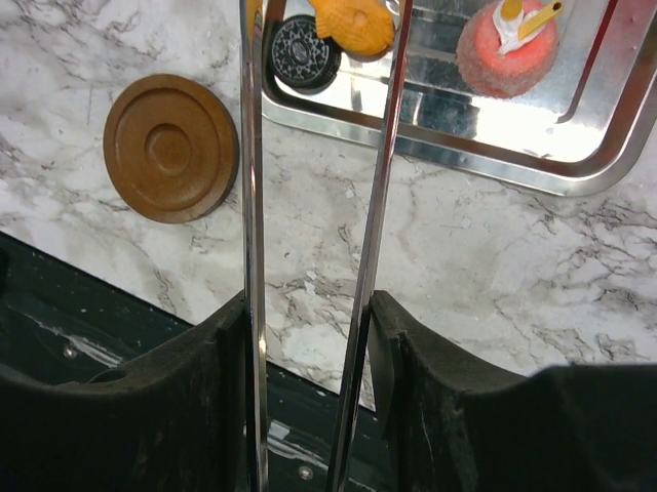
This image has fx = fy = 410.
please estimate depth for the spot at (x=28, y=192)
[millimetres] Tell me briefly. Approximately 348 mm.
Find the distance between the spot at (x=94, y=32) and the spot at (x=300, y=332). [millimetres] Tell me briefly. Somewhere around 280 mm.
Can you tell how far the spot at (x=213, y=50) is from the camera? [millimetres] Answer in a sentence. That's 289 mm.
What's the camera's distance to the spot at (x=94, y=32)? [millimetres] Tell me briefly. Close to 305 mm.
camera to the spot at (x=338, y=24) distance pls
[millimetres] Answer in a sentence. The spot at (x=338, y=24) sits about 240 mm away.
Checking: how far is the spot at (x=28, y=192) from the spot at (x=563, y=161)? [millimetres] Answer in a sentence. My estimate is 422 mm.
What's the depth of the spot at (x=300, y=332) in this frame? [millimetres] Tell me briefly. Roughly 319 mm.
